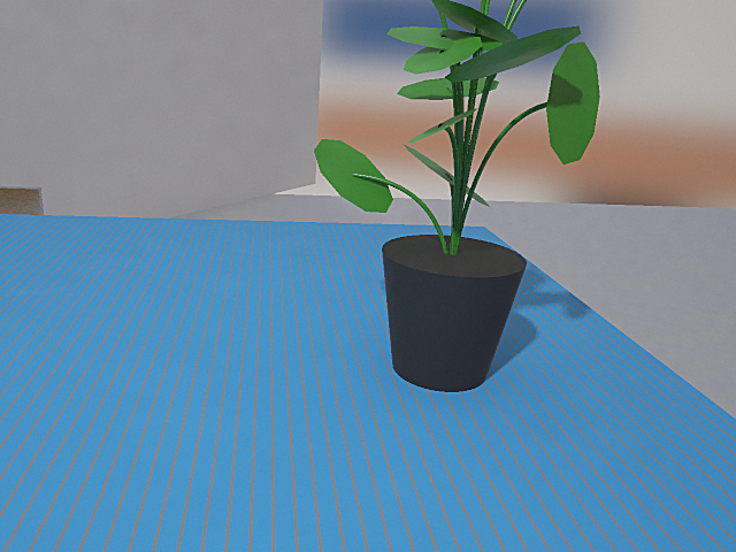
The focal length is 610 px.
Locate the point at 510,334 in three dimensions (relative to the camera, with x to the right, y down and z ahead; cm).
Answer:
(15.3, 6.3, 66.3)

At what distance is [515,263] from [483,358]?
85 mm

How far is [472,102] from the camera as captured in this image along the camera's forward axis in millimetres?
483

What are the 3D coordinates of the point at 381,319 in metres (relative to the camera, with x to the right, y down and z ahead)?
(0.015, 0.048, 0.675)

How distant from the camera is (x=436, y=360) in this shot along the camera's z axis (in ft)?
1.700

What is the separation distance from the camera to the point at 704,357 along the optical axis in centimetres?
245.5

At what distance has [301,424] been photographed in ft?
1.529

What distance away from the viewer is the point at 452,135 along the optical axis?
465mm

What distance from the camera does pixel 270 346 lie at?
23.21 inches

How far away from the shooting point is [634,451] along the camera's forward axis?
1.541 ft

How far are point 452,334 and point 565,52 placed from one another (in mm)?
229

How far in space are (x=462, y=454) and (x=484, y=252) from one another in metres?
0.186

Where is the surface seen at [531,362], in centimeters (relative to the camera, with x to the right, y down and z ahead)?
(16.0, 8.5, 60.0)

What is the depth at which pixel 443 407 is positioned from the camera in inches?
19.98

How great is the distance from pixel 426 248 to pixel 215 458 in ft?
0.832

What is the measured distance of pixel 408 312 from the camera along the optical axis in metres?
0.511
